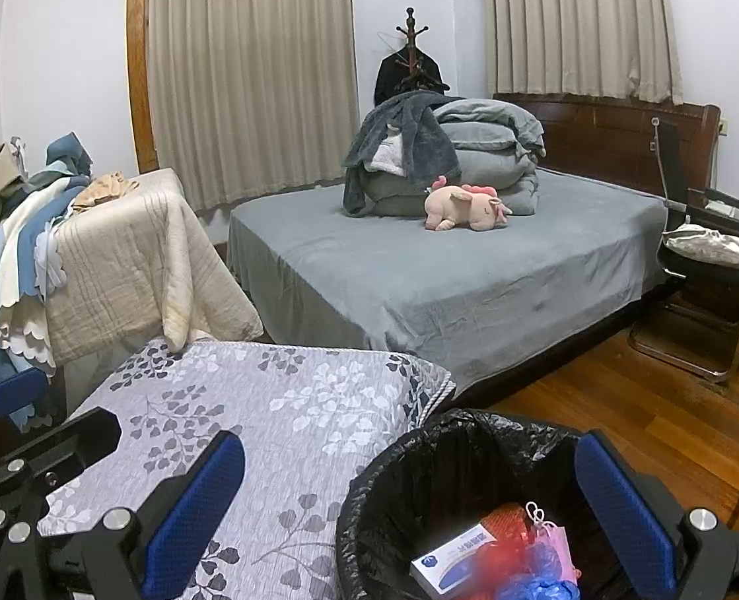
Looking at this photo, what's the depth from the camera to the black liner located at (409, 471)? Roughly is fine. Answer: 0.4 meters.
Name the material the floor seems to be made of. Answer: Wood
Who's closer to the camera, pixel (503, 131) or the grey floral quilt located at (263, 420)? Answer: The grey floral quilt located at (263, 420).
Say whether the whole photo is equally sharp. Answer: No, a reddish patch among the items in the bin is noticeably blurred.
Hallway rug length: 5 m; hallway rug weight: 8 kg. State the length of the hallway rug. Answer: The hallway rug is 5 m long.
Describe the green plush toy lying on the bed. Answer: The plush toy on the bed is actually pink, not green, and it looks like a small animal lying down.
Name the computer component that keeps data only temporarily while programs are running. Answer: RAM
